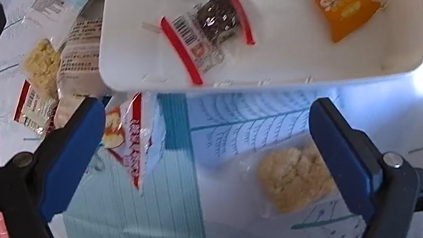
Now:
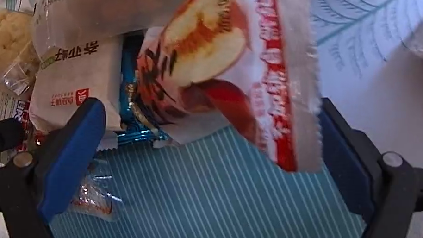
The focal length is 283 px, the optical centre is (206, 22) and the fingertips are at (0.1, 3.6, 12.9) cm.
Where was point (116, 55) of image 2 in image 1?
[97, 105]
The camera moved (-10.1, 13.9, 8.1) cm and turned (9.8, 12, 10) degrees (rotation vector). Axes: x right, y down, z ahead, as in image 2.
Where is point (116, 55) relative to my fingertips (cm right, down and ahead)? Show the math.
Same point in image 1: (97, 105)
Lens distortion: too large to triangulate
Estimated depth ≈ 15.2 cm
Right of the camera ≈ -5.0 cm
Down from the camera ≈ 1.9 cm
Offset = (right, down, depth) - fingertips = (-5.0, 1.9, 15.2) - (0.1, 3.6, 12.9) = (-5.1, -1.7, 2.3) cm
Between the fingers? no
